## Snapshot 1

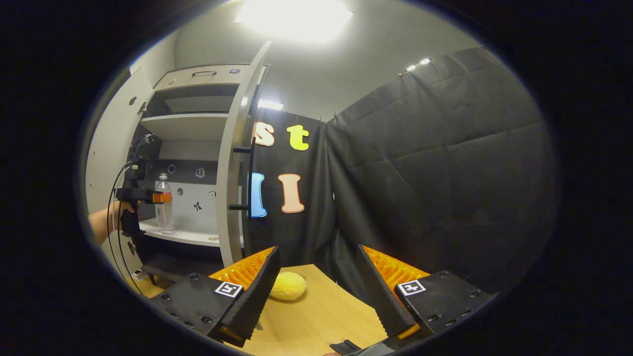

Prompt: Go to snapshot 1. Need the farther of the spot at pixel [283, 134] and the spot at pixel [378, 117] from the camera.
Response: The spot at pixel [283, 134]

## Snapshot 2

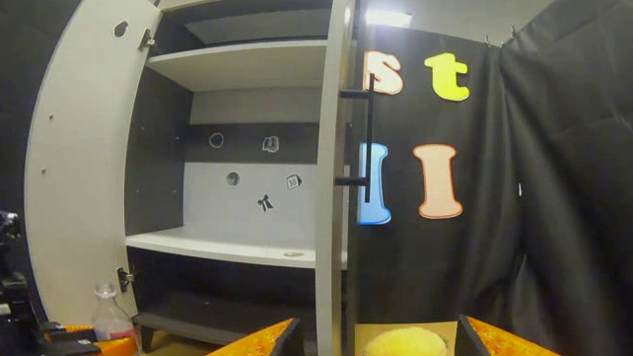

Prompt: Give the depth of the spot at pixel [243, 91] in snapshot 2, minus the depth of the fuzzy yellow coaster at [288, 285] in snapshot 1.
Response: 0.36 m

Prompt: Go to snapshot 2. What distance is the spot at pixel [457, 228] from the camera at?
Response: 1.08 m

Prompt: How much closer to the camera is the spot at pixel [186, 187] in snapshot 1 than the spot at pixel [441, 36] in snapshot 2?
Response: 0.71 m

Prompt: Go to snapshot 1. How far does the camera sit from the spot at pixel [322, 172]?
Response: 1.27 m

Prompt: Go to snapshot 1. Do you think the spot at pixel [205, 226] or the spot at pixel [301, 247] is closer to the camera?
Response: The spot at pixel [205, 226]

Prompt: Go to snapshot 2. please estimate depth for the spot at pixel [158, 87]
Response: 0.71 m

